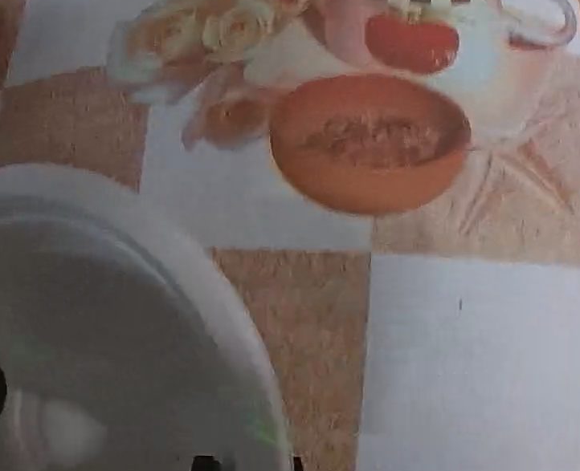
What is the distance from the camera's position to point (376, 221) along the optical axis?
5.48 inches

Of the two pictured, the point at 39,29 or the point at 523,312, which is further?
the point at 39,29

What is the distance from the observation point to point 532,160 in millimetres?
133

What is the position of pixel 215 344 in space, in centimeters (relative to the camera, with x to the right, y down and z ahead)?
(-1.4, 2.1, 9.3)

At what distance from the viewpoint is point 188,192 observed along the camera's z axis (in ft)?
0.496

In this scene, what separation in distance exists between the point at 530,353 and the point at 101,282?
0.386 ft

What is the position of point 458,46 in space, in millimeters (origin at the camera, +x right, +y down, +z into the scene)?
(52, -61, 143)

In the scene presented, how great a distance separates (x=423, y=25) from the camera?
14.6cm

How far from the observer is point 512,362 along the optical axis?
0.412 ft

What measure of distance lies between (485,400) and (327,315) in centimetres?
5.1

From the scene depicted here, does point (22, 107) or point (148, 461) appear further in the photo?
point (22, 107)

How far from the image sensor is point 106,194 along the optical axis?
0.102 meters

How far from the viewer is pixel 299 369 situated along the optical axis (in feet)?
0.447

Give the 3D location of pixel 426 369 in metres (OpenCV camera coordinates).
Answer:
(0.038, 0.035, 0.130)

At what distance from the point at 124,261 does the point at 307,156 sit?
0.198 ft

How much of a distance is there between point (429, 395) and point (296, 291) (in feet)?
0.155

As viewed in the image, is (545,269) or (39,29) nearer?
(545,269)

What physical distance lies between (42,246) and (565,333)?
0.473 ft

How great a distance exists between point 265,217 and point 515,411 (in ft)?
0.296

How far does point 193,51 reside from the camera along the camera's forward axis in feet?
0.523

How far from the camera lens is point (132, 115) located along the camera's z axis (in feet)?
0.524
